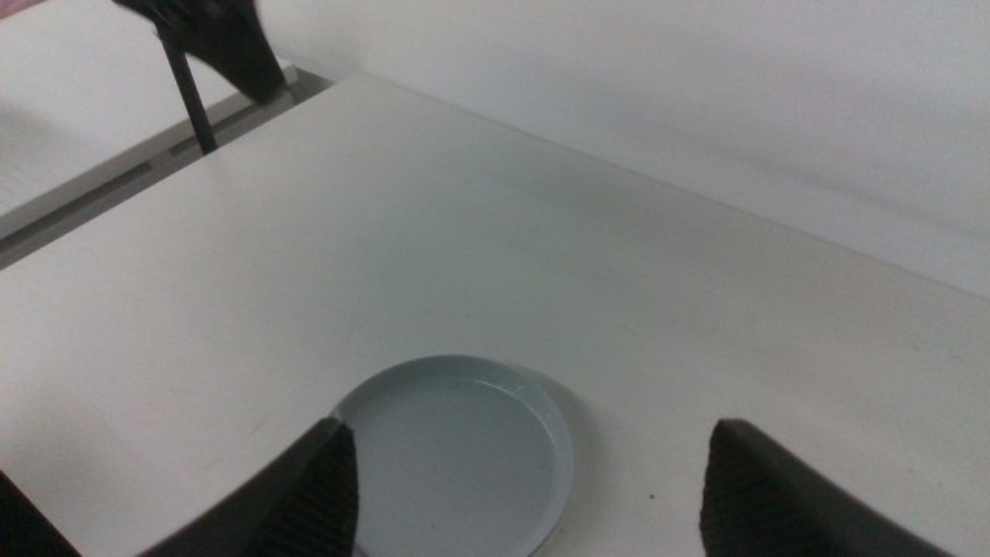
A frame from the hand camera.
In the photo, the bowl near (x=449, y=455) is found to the left of the gripper.
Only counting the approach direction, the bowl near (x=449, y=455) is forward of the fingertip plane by 12.9 in.
